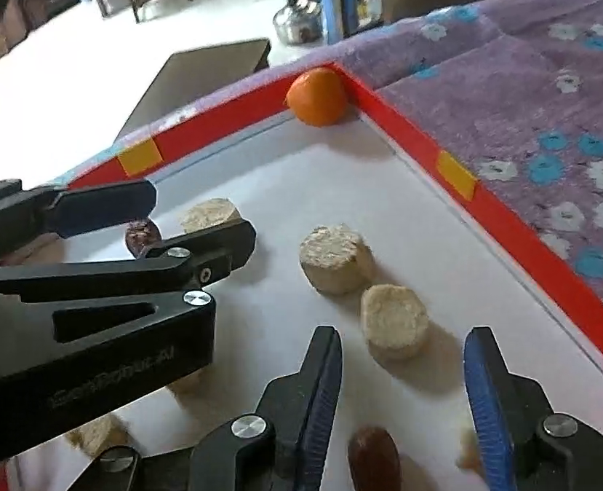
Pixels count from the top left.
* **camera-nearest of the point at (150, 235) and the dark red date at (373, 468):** The dark red date at (373, 468)
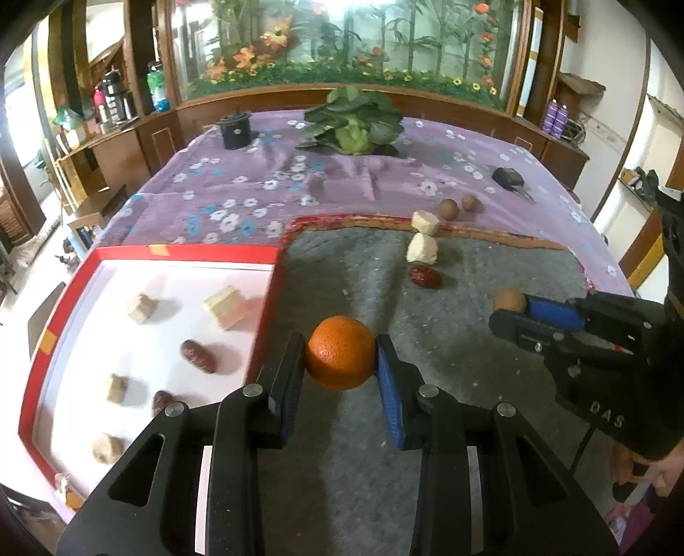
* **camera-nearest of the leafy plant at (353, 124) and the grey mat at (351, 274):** The grey mat
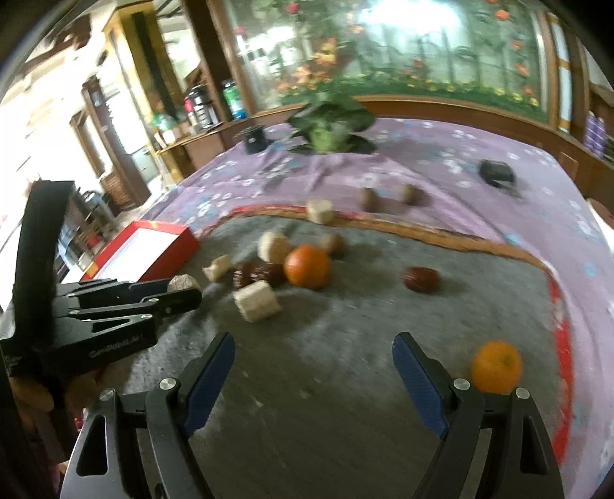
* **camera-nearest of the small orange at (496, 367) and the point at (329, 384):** The small orange at (496, 367)
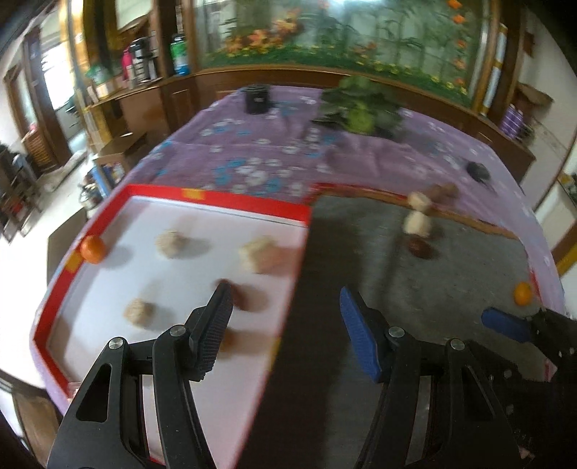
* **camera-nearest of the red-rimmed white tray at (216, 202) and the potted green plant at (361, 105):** The red-rimmed white tray
